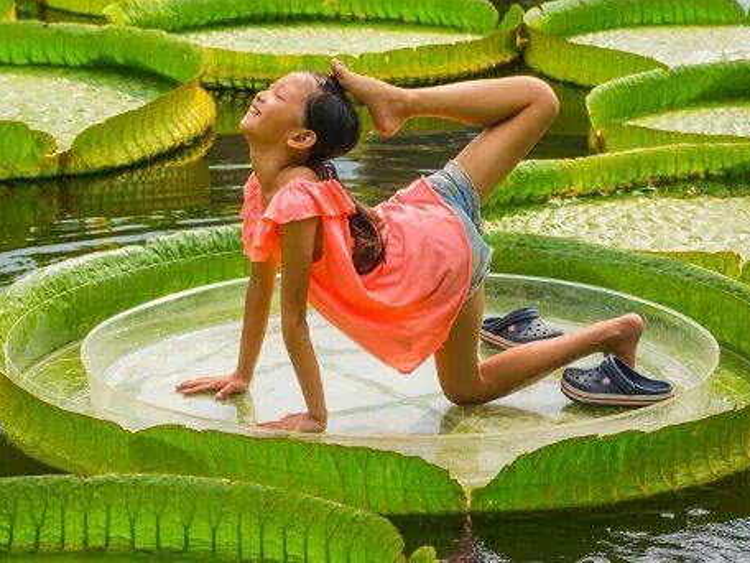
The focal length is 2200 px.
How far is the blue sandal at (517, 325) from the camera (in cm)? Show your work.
Opposite edges: (480, 332), (563, 333)
Physical size ≈ 17.9 cm
Size in pixels = sqrt((563 - 480)^2 + (333 - 332)^2) = 83 px
Distance from the camera = focal length * physical size / size in pixels = 2200 * 17.9 / 83 = 474.5 cm
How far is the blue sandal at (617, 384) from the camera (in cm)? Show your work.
Opposite edges: (561, 382), (672, 386)
Physical size ≈ 22.5 cm
Size in pixels = sqrt((672 - 561)^2 + (386 - 382)^2) = 111 px
Distance from the camera = focal length * physical size / size in pixels = 2200 * 22.5 / 111 = 445.9 cm
